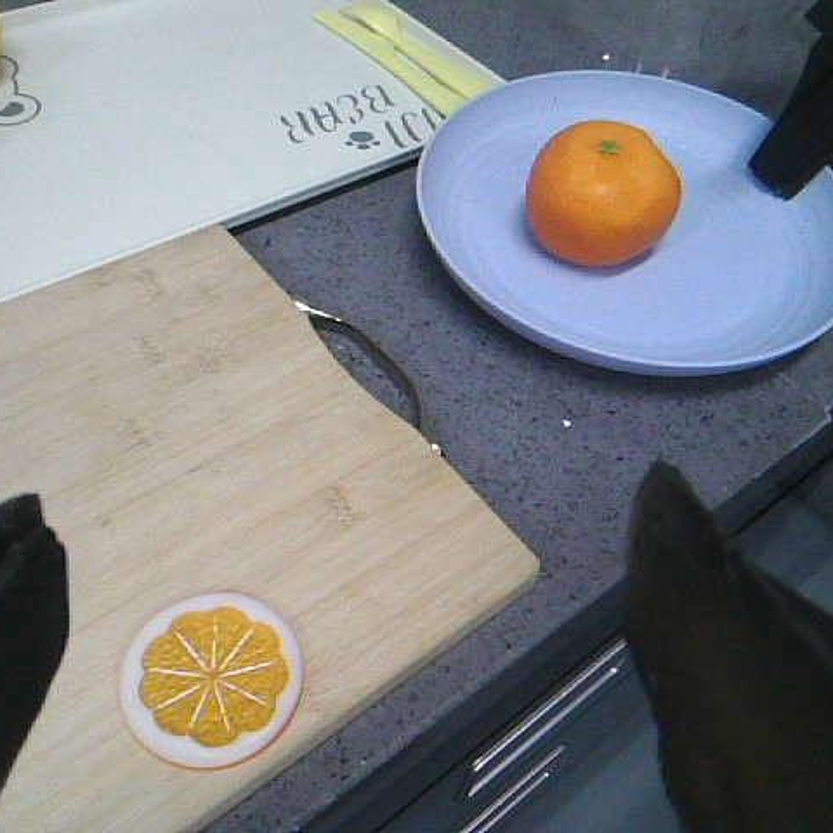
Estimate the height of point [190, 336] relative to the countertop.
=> 1.5 cm
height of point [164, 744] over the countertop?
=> 1.7 cm
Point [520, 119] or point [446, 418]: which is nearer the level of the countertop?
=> point [446, 418]
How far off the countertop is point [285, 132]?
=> 0.0 cm
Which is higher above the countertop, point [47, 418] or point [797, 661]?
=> point [797, 661]
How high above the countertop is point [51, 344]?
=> 1.6 cm
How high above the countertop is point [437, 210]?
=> 2.3 cm
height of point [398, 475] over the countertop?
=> 1.6 cm
